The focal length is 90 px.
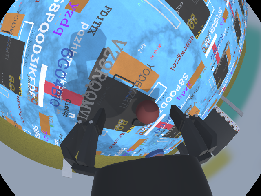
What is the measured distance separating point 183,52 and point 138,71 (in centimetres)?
9.7

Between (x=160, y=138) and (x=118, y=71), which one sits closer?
(x=118, y=71)

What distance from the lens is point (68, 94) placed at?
0.430ft

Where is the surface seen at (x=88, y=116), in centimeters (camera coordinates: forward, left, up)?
(16.5, 7.9, -3.5)

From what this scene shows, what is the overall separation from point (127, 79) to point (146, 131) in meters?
0.163

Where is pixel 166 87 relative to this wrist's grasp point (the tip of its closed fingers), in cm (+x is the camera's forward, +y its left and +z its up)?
(4.5, -6.0, 4.2)

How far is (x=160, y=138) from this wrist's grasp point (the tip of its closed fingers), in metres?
0.216

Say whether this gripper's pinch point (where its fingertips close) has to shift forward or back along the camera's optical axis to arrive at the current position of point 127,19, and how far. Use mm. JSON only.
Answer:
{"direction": "back", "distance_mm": 35}

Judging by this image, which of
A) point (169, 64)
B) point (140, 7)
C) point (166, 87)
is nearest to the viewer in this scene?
point (140, 7)

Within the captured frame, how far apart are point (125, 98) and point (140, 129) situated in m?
0.105

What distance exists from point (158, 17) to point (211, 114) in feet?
6.808

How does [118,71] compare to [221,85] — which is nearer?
[118,71]

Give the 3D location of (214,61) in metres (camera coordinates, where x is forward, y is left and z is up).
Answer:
(0.176, -0.240, 0.104)

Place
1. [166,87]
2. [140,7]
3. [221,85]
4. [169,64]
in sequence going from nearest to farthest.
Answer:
[140,7], [169,64], [166,87], [221,85]

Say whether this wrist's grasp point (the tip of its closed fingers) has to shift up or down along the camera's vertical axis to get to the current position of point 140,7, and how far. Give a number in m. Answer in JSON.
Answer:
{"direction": "up", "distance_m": 0.148}

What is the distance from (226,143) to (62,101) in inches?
84.11

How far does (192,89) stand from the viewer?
0.205m

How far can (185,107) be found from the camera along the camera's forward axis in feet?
0.770

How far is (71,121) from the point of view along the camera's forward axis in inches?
6.34

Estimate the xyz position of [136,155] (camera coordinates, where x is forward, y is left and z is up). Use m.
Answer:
(0.324, -0.022, -0.225)

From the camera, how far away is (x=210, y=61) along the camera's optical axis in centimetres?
17.3

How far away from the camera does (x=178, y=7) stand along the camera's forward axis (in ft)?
0.300

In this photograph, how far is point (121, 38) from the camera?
0.110 metres

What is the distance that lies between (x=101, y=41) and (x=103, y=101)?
3.78 inches

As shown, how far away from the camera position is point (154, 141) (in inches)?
11.65

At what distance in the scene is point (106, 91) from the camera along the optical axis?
0.486 feet
